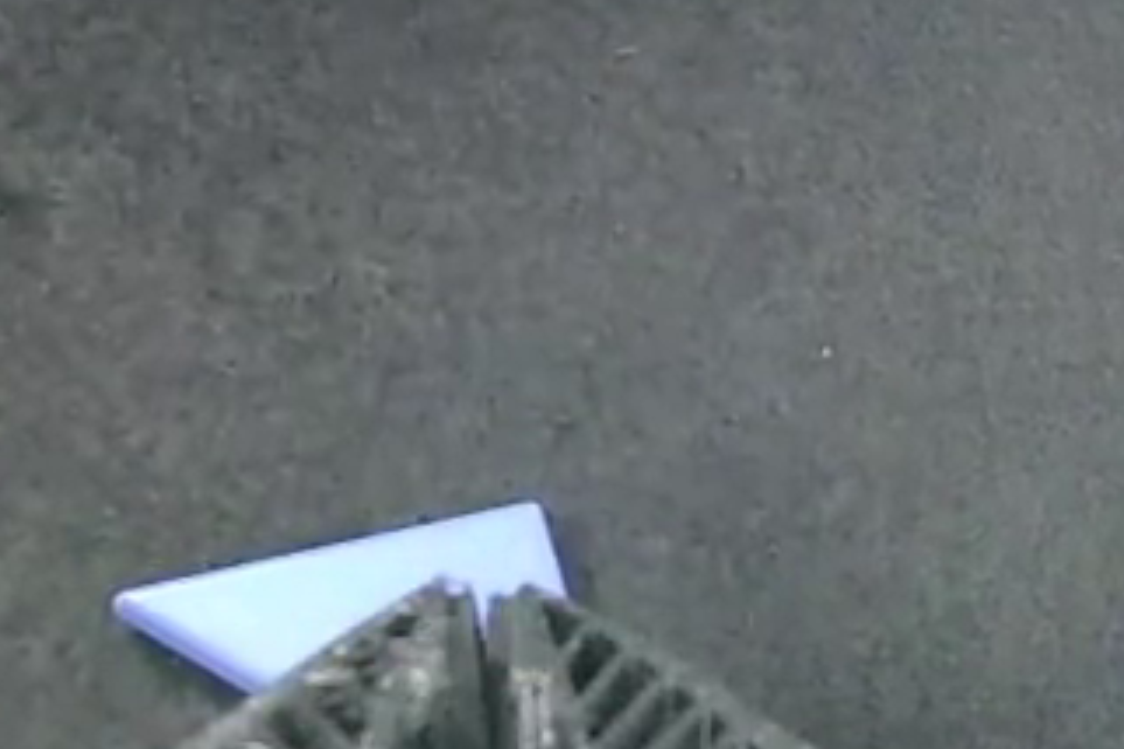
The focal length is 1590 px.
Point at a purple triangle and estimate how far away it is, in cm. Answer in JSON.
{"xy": [295, 596], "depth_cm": 17.4}
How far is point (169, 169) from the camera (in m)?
0.199
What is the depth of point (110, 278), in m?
0.192
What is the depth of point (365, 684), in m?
0.121
